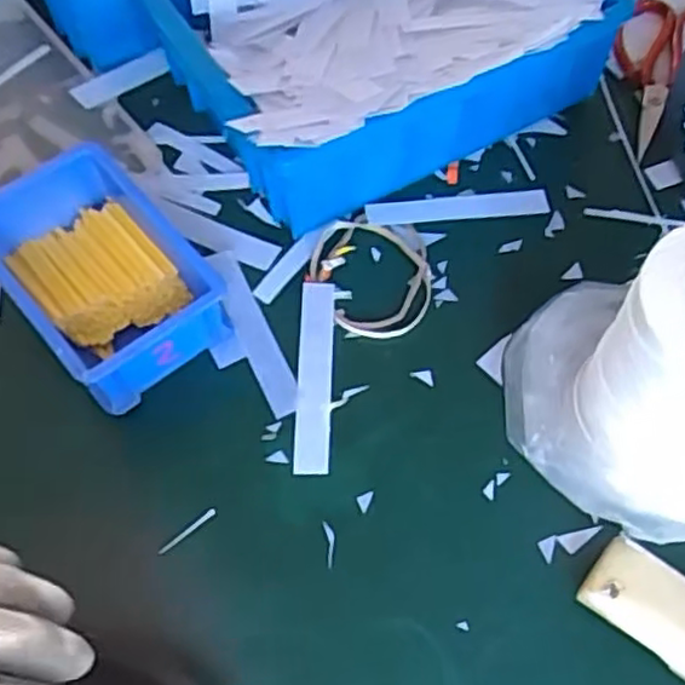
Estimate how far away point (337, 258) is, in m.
0.508
